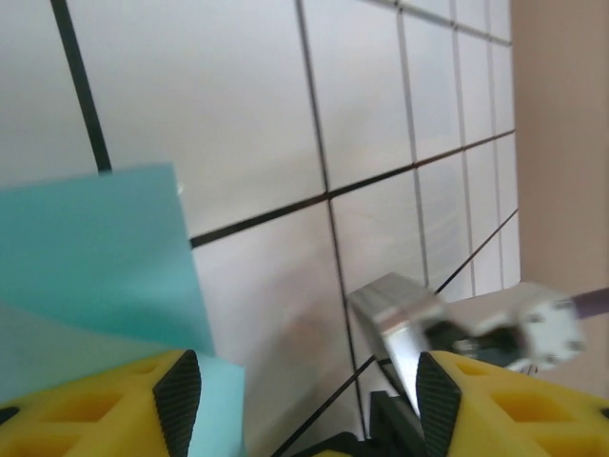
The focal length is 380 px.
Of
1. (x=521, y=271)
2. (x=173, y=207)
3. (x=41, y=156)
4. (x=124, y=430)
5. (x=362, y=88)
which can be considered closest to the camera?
(x=124, y=430)

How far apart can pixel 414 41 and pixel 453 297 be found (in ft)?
0.666

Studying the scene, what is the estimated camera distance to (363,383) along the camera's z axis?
213 mm

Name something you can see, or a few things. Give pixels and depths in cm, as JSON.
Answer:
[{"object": "teal paper", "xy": [96, 258], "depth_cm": 10.6}]

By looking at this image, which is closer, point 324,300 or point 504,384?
point 504,384

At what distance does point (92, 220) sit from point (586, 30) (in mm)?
571

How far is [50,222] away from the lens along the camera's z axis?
0.097 meters

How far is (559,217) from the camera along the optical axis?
514mm

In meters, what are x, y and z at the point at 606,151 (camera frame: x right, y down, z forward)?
(0.378, -0.098, 0.463)

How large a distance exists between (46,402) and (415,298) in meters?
0.104

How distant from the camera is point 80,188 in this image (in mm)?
102

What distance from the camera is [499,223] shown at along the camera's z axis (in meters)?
0.419

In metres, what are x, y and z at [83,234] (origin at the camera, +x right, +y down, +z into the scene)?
(-0.061, 0.001, 0.103)

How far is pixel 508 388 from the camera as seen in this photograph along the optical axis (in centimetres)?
7.1

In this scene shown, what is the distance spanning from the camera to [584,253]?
0.510m

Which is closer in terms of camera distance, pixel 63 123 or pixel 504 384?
pixel 504 384

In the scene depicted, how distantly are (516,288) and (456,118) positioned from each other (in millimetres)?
229

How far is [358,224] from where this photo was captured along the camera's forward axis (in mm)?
206
